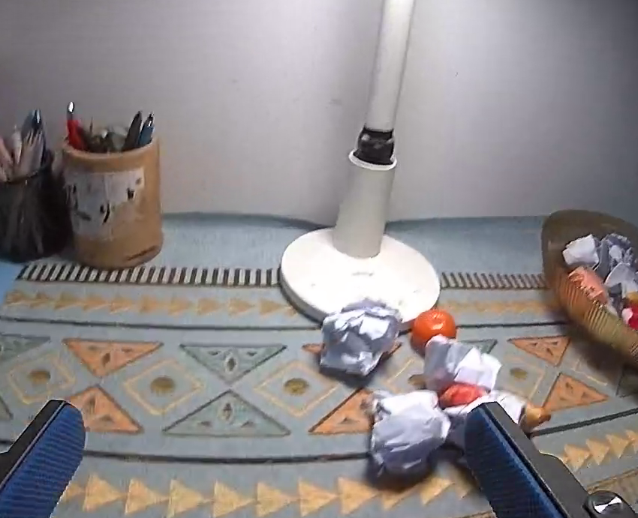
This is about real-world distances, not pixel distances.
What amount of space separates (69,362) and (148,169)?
18.7 cm

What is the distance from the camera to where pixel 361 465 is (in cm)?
28.8

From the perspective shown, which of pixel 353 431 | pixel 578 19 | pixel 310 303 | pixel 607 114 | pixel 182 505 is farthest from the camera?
pixel 607 114

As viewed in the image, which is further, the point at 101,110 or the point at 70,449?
the point at 101,110

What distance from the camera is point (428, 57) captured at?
1.471 ft

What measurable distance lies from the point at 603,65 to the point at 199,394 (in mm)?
588

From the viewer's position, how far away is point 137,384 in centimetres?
31.6

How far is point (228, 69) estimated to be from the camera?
42.8cm

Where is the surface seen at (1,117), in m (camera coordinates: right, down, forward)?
(-0.339, -0.159, 0.396)

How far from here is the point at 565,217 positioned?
51.8cm

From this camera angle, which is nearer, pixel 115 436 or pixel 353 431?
pixel 115 436

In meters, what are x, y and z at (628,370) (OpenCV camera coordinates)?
(0.330, 0.112, 0.396)

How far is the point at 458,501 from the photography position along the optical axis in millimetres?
269

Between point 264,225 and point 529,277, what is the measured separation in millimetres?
324

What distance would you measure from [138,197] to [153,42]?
15.9 centimetres

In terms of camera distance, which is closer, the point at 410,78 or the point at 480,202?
the point at 410,78

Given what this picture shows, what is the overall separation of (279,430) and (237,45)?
35.4 cm

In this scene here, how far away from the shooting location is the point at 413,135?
0.495 m

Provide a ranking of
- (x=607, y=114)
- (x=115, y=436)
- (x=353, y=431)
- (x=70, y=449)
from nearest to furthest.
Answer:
(x=70, y=449) < (x=115, y=436) < (x=353, y=431) < (x=607, y=114)

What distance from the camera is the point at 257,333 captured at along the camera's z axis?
0.382 m

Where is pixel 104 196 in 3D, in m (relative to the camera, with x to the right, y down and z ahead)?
(-0.192, -0.058, 0.382)

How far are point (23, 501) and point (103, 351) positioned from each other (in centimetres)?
29.2

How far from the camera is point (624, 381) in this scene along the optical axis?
0.381 meters
